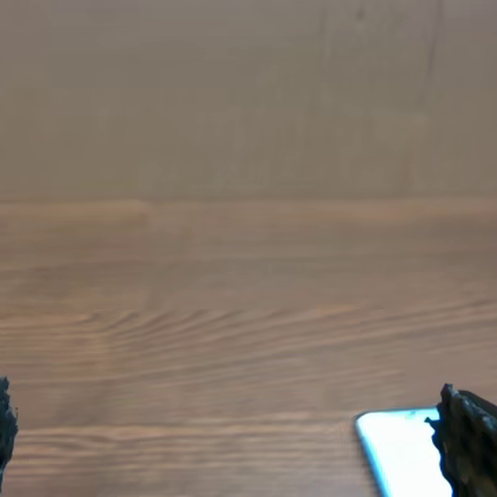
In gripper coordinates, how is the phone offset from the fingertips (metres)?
About 0.105 meters right, 0.156 meters down and 0.131 meters forward.
